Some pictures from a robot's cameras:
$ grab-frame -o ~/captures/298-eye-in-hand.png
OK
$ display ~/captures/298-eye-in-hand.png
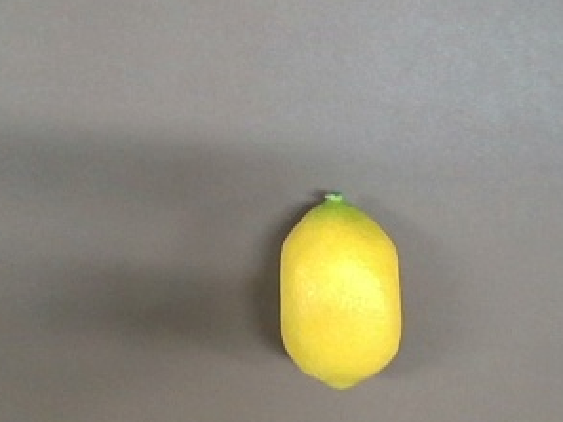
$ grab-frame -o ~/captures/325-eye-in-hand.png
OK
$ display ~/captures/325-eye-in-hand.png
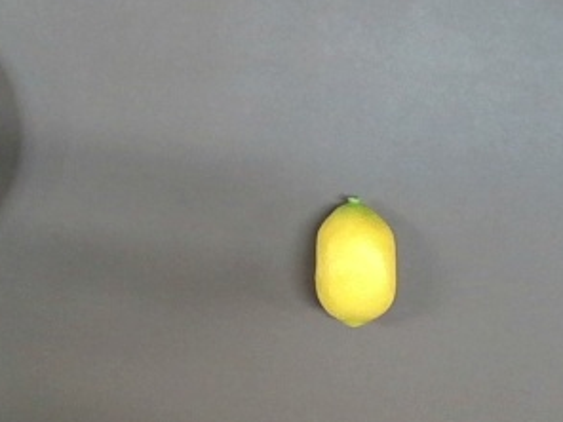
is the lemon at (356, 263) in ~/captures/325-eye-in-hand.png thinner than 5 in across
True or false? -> true
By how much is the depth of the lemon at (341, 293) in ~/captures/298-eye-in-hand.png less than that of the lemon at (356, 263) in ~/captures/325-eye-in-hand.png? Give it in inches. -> 7 in
